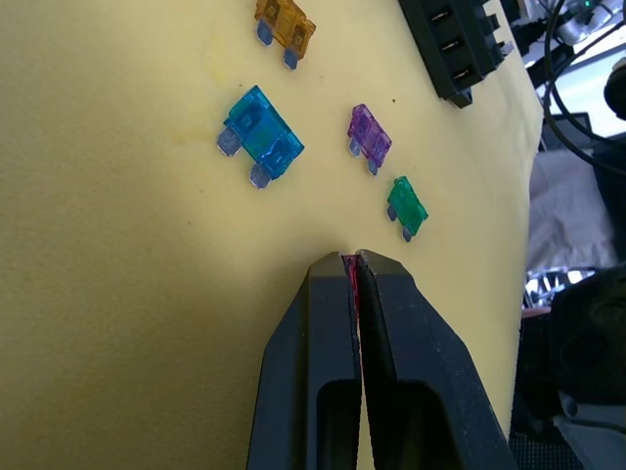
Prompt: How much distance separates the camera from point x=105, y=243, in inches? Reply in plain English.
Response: Somewhere near 2.5 inches.

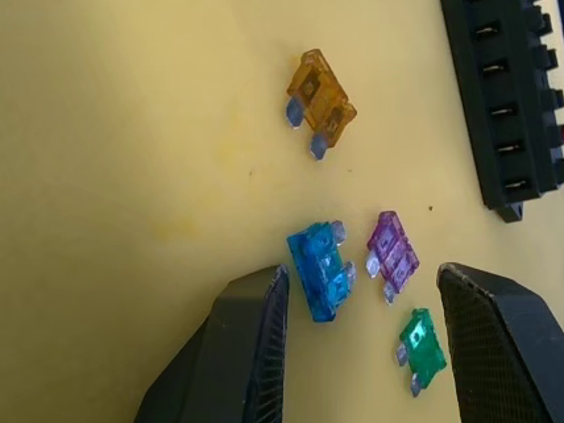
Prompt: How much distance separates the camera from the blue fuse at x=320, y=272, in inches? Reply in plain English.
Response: Somewhere near 4.1 inches.

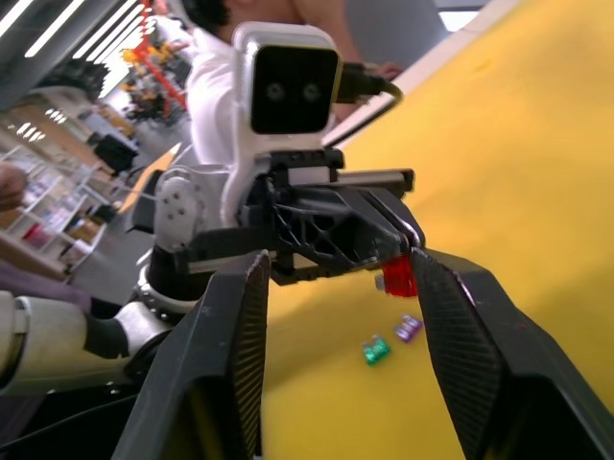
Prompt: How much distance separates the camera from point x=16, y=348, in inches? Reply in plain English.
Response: Somewhere near 10.0 inches.

